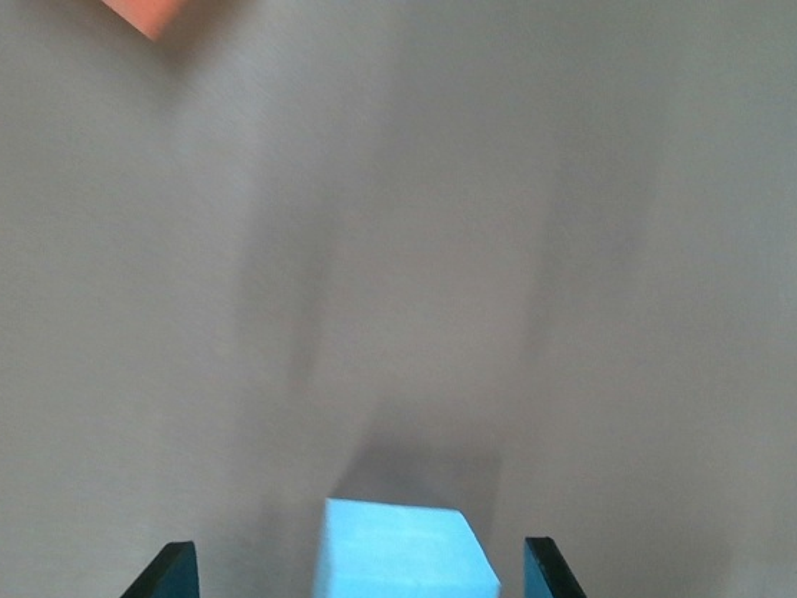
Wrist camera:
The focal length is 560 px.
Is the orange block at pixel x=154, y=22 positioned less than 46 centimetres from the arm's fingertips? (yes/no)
yes

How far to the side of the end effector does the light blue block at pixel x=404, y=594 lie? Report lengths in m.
Around 0.013 metres to the right.

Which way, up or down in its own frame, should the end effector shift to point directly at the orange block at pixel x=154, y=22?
Shift up.

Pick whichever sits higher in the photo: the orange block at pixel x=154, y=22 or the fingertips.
In the photo, the orange block at pixel x=154, y=22 appears higher than the fingertips.

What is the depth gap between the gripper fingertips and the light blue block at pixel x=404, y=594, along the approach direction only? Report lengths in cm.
About 0.7 centimetres, forward only.

